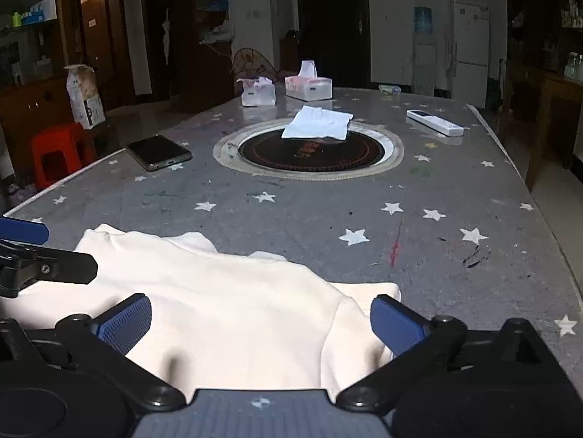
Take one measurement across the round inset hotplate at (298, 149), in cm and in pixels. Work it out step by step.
Actual span ≈ 30.8 cm
Opposite edges: (215, 145), (402, 154)
Span in pixels = √((402 - 215)² + (154 - 145)²) = 187 px
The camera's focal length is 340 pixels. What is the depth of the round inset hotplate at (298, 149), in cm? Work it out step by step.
Distance from the camera = focal length × actual span / span in pixels = 340 × 30.8 / 187 = 56.0 cm
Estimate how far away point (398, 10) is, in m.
3.825
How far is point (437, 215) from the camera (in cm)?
32.6
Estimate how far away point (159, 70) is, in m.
4.485
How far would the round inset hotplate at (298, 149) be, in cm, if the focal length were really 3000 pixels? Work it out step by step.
Distance from the camera = focal length × actual span / span in pixels = 3000 × 30.8 / 187 = 494.1 cm
